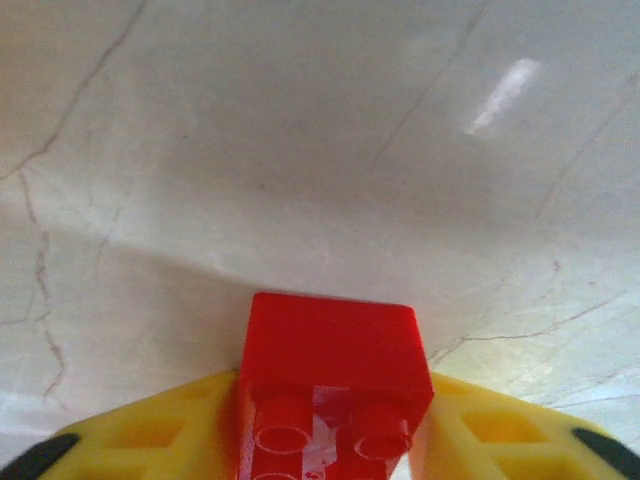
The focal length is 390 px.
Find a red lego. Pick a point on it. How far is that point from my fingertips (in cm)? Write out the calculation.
Where the fingertips would meet: pixel (321, 389), depth: about 9.3 cm
Red lego: pixel (336, 392), depth: about 6.5 cm
Ahead = object depth - fingertip depth = 6.5 - 9.3 = -2.8 cm
Right of the fingertips: about 0.2 cm
Down from the fingertips: about -1.0 cm
Total distance = sqrt(ahead^2 + right^2 + down^2) = sqrt((-2.8)^2 + 0.2^2 + (-1.0)^2) = 3.0 cm
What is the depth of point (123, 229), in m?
0.067
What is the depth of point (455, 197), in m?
0.063
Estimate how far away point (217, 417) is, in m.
0.069
